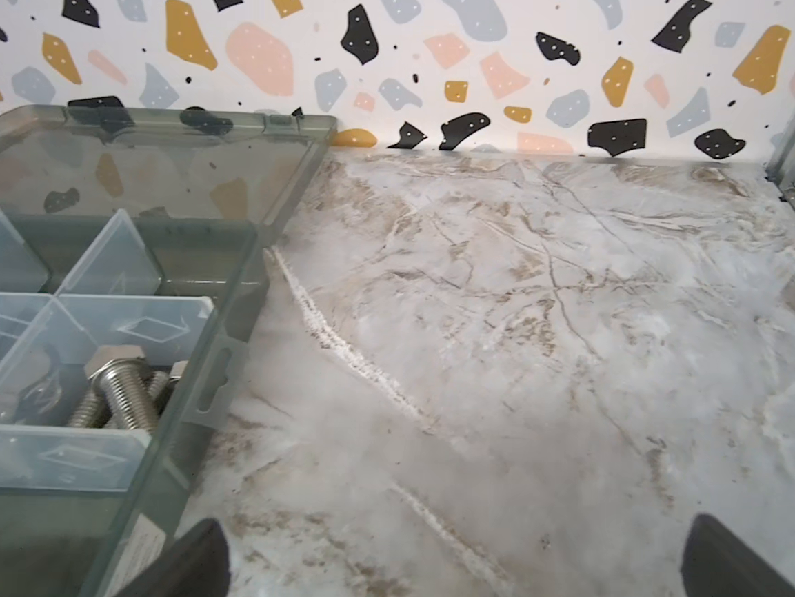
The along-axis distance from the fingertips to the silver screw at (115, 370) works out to 112 millimetres.
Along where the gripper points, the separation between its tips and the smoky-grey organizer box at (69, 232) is 194 millimetres.
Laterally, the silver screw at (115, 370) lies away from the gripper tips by 161 millimetres left.
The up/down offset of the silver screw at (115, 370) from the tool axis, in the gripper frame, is 45 millimetres down.
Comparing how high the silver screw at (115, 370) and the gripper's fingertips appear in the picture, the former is higher.
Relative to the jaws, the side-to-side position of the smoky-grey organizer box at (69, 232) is 233 millimetres left.
